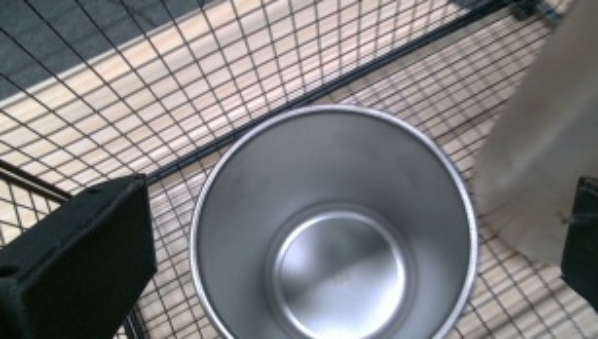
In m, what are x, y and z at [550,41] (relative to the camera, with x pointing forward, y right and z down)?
(0.142, 0.088, -0.045)

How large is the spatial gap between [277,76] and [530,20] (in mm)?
173

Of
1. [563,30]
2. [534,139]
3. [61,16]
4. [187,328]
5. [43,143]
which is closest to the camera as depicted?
[563,30]

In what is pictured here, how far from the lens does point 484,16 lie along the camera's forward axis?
0.276m

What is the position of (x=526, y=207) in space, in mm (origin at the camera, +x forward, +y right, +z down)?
(175, 97, 16)

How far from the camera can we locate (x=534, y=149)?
15.5 cm

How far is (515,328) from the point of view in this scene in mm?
207

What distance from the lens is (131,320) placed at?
0.228 m

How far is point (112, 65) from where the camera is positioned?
0.971ft

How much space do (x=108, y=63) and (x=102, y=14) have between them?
0.888 metres

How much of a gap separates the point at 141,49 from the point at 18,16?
1.071 m

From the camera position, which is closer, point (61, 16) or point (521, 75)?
point (521, 75)

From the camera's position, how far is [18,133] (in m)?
0.285

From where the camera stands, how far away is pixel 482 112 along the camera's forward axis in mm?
251

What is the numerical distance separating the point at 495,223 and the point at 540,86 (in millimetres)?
83

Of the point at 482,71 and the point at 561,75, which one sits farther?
the point at 482,71

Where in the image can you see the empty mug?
[336, 246]

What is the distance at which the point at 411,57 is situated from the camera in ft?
0.889
